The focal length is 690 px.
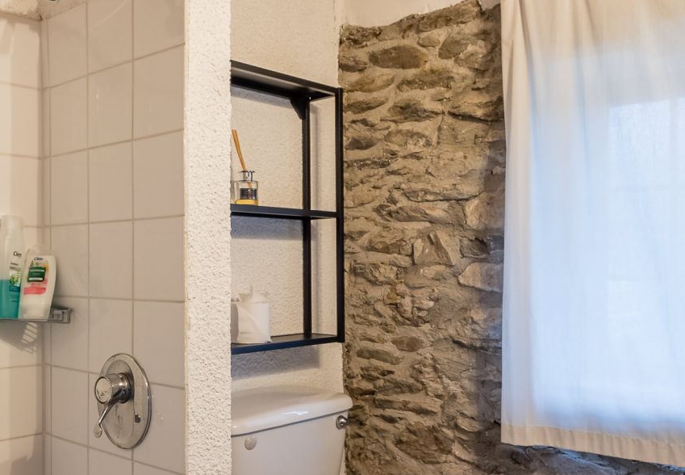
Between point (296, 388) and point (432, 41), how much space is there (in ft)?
3.65

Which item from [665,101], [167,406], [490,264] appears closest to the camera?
[167,406]

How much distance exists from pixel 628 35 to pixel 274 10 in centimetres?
100

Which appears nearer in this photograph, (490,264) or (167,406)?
(167,406)

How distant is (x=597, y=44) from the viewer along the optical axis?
1748 millimetres

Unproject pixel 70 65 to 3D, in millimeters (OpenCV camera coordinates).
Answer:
(-592, -374, 1458)

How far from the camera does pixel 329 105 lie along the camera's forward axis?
7.48 feet

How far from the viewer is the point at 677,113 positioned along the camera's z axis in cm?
164

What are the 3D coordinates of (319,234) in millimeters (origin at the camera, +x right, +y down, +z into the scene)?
(-79, -8, 2245)

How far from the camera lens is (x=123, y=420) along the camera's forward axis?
131cm

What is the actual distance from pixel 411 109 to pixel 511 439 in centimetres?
99

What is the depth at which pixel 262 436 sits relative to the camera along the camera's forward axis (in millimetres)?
1736

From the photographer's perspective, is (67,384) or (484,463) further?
(484,463)

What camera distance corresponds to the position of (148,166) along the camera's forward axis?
128cm

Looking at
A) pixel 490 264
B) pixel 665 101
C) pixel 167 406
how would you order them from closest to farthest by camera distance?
pixel 167 406, pixel 665 101, pixel 490 264

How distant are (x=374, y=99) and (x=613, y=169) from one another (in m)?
0.80

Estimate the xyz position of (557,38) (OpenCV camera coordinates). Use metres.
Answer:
(0.53, -0.49, 1.79)

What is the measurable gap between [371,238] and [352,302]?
0.22 meters

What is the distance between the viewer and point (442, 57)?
2076 mm

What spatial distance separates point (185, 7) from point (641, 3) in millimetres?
1084

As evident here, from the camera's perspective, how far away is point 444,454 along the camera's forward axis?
2017 millimetres

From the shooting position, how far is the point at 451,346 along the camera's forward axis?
2018 millimetres
